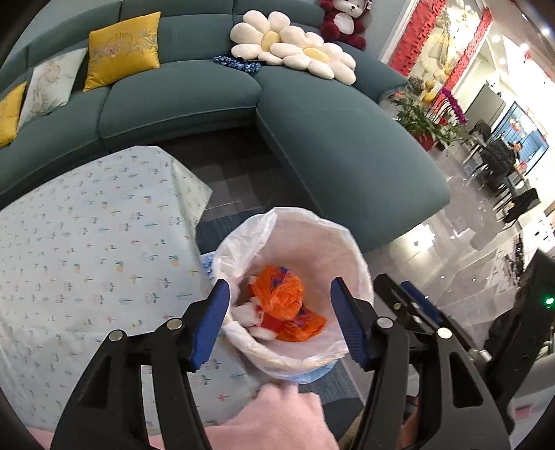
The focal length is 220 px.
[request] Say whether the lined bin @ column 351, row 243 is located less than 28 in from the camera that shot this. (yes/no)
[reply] yes
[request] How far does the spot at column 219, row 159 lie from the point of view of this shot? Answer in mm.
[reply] Approximately 1032 mm.
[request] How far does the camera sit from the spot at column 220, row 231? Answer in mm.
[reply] I'd estimate 823 mm.
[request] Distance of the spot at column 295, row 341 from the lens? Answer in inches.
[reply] The camera is 14.9 in from the spot at column 295, row 341.
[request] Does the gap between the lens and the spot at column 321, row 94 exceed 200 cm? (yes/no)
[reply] no
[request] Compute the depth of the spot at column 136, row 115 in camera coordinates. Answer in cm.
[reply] Maybe 59.9 cm.
